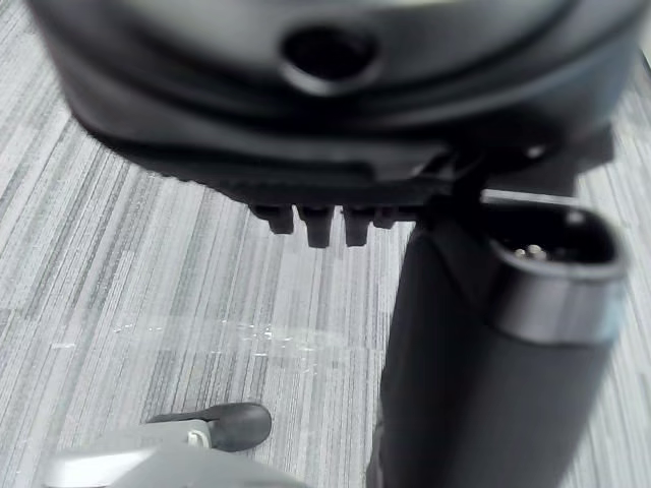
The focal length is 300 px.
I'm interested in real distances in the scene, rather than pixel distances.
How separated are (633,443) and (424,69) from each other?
1.10m

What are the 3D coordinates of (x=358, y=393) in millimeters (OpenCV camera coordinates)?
(37, 255, 596)

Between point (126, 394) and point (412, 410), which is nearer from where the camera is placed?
point (412, 410)

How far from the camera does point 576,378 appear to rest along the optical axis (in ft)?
0.15

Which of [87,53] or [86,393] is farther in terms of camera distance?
[86,393]

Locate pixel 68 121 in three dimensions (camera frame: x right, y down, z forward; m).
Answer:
(-0.554, -0.291, 0.615)

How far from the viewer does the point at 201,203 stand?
63.1 centimetres

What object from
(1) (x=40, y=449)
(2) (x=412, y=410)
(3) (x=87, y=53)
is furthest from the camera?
(1) (x=40, y=449)

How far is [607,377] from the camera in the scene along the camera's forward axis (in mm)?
774

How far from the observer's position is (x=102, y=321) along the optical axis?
20.50 inches

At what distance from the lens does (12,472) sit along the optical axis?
1.410ft

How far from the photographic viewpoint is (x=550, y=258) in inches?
1.77

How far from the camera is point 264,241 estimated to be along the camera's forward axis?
0.64 m

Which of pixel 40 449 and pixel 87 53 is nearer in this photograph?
pixel 87 53

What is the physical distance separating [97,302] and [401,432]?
0.64 metres

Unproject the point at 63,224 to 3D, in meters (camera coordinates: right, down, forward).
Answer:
(-0.500, -0.072, 0.549)

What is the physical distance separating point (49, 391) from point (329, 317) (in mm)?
467

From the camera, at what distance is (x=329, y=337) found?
614 millimetres

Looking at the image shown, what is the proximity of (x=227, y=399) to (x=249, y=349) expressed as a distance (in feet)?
0.29

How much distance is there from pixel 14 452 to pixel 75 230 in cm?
36.0

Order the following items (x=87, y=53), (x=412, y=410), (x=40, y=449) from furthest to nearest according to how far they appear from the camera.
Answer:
(x=40, y=449) → (x=412, y=410) → (x=87, y=53)

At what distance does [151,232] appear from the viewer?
587 millimetres

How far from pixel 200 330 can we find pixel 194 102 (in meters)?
0.59
